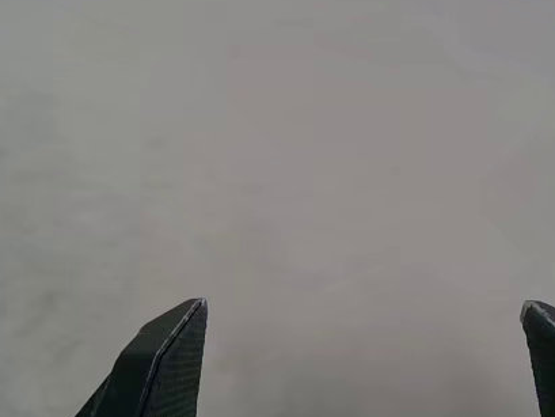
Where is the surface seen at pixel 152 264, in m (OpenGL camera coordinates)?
(-0.041, -0.019, -0.181)

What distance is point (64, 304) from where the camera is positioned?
17.1cm

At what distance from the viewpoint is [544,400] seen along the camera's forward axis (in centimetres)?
8.7

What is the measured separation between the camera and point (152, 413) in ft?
0.238

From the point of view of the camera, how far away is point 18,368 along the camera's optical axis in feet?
0.508

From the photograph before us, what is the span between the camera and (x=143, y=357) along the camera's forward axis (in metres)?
0.079

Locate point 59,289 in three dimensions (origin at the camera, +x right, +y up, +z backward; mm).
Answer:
(-70, -26, -175)

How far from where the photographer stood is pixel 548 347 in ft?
0.283

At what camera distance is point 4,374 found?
0.504ft

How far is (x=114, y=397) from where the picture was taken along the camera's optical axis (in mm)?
72

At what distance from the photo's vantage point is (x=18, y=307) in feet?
0.557
